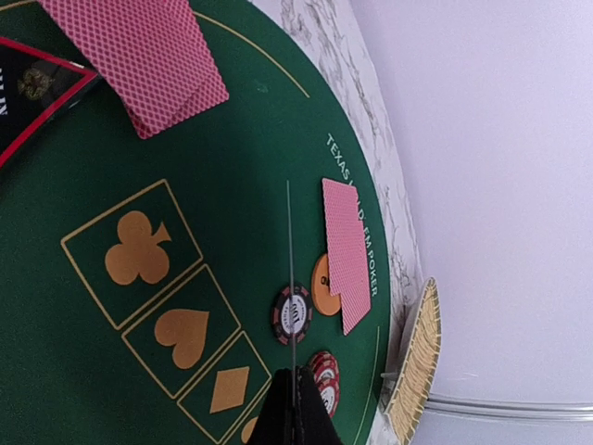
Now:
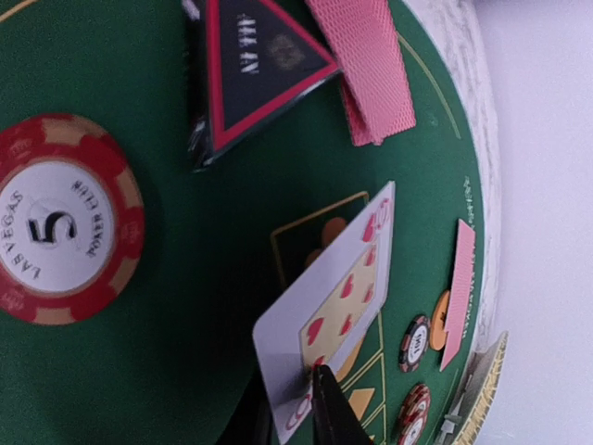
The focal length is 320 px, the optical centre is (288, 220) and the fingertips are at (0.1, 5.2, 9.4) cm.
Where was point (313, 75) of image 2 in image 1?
[65, 93]
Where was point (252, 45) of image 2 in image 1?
[0, 92]
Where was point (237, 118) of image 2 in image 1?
out of view
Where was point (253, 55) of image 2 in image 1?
[2, 99]
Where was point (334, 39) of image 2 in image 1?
[87, 51]
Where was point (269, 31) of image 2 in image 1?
[18, 71]
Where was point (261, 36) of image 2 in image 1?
[10, 79]
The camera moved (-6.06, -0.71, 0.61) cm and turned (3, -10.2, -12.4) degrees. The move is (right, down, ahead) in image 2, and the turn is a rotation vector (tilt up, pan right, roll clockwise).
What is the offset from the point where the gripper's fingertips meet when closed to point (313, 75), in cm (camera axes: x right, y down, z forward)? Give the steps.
In image 1: (65, 93)
Lens distortion: too large to triangulate
Estimated depth ~ 9.8 cm
Right of the camera ~ 0.8 cm
Down from the camera ~ -4.8 cm
From the fingertips = (right, down, depth) - fingertips = (0.8, -4.8, 9.8) - (0.1, 5.2, 9.4) = (0.7, -10.0, 0.4) cm
Between the fingers? no
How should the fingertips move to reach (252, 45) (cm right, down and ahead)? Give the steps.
In image 1: (0, 92)
Lens distortion: too large to triangulate
Estimated depth ~ 8.2 cm
Right of the camera ~ -1.0 cm
Down from the camera ~ -5.0 cm
From the fingertips = (right, down, depth) - fingertips = (-1.0, -5.0, 8.2) - (0.1, 5.2, 9.4) = (-1.1, -10.2, -1.2) cm
Between the fingers? no
